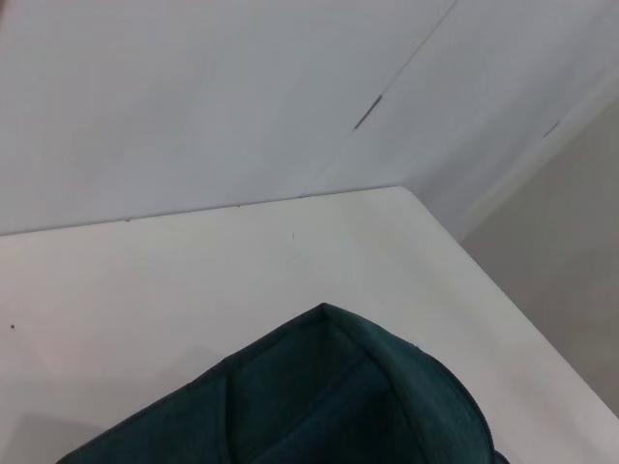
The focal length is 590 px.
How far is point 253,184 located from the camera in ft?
1.852

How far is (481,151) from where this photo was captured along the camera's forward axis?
0.964 meters

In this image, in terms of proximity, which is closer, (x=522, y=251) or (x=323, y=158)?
(x=323, y=158)

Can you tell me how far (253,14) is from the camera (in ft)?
1.206

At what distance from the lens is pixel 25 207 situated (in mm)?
388

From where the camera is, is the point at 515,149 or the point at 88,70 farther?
the point at 515,149

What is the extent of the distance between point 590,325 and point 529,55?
0.895m

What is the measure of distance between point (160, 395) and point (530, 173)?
3.997 feet

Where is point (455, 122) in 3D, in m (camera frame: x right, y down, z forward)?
(0.197, -0.147, 0.770)

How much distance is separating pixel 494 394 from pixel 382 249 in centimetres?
20.0

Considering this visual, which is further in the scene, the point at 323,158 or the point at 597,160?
the point at 597,160

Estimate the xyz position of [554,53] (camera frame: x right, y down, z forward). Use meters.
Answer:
(0.326, -0.236, 0.772)

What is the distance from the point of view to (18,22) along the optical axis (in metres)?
0.279

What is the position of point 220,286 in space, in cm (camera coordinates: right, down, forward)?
(-6.9, 4.3, 48.9)

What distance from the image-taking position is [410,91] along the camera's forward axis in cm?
60.4

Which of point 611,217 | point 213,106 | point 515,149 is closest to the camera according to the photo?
point 213,106

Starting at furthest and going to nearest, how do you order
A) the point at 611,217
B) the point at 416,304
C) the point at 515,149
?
the point at 611,217 > the point at 515,149 > the point at 416,304

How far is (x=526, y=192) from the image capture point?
143.8cm

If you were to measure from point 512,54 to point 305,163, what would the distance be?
289 millimetres

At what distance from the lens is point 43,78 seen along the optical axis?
0.313m

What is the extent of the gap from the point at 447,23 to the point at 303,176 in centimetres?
20.2

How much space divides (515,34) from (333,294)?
34.7 centimetres

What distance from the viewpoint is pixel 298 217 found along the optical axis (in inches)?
25.14
